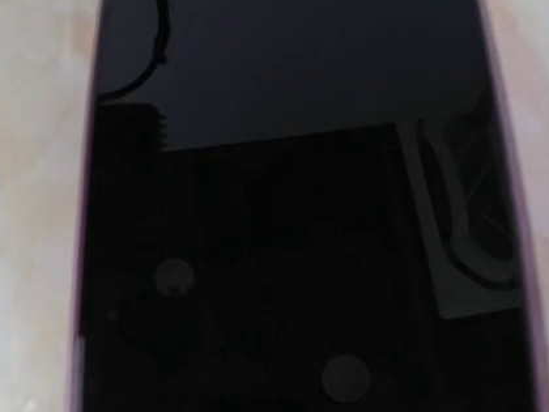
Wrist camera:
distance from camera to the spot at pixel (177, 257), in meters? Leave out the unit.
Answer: 0.106
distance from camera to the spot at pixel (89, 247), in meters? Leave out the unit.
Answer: 0.110
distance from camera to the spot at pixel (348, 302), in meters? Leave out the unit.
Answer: 0.103
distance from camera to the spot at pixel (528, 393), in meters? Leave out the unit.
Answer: 0.101
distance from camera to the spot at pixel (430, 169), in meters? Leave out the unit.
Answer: 0.112
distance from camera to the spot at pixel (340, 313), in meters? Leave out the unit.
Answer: 0.102
